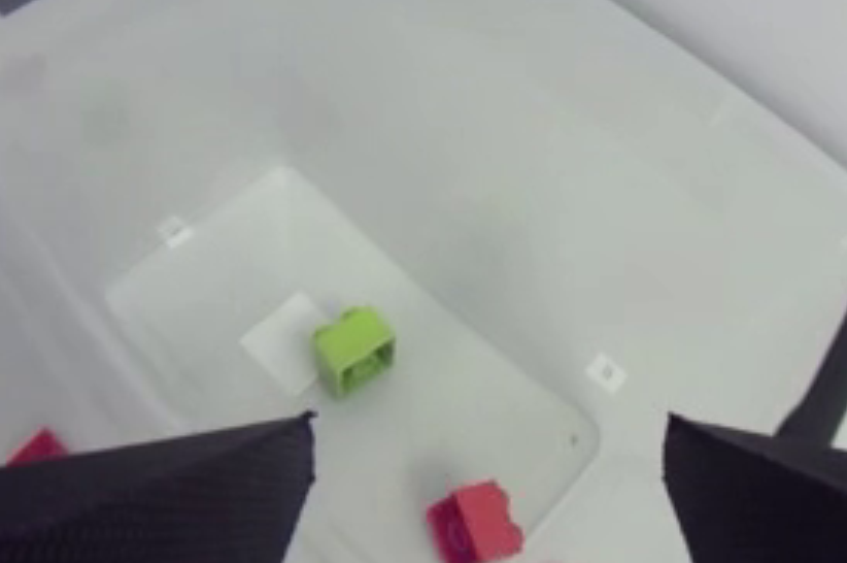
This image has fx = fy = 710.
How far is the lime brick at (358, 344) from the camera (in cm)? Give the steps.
True size ≈ 3.8 cm
Edge pixels: (317, 372), (389, 324)
Size in the image = sqrt((389 - 317)^2 + (372 - 324)^2) = 87 px
Distance from the camera = focal length * true size / size in the image = 710 * 3.8 / 87 = 31.0 cm
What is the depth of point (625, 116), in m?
0.229
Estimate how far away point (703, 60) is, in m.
0.524
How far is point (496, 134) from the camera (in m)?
0.270
